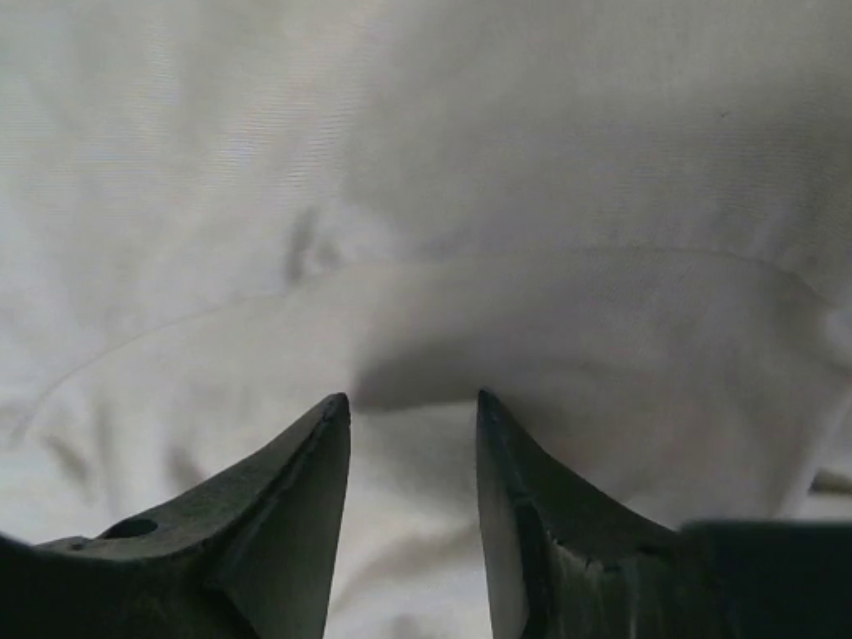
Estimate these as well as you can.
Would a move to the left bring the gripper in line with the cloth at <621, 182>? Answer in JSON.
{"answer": false}
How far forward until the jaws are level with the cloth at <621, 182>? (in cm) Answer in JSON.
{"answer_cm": 0.9}
